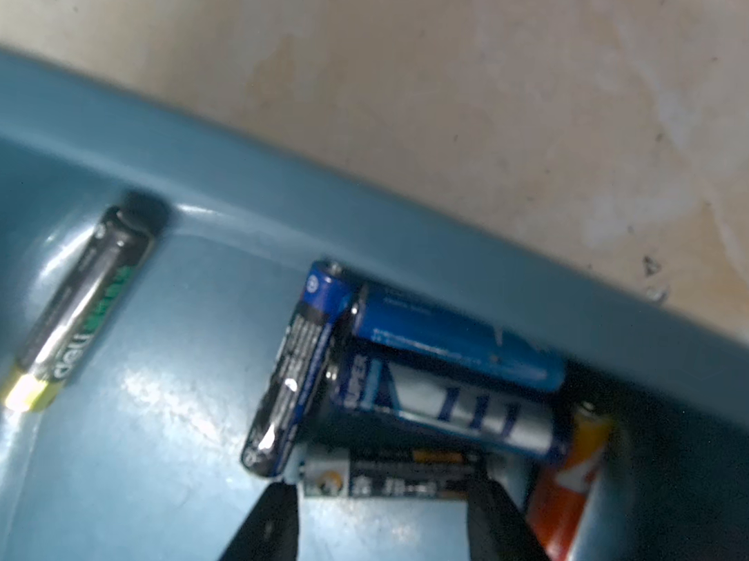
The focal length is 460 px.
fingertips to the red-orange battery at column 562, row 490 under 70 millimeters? yes
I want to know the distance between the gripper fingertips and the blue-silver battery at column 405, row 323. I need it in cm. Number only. 3.8
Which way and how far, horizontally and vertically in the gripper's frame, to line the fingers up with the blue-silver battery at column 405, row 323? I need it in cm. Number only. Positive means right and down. 0.4, -3.6
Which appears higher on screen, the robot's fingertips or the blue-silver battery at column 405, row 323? the blue-silver battery at column 405, row 323
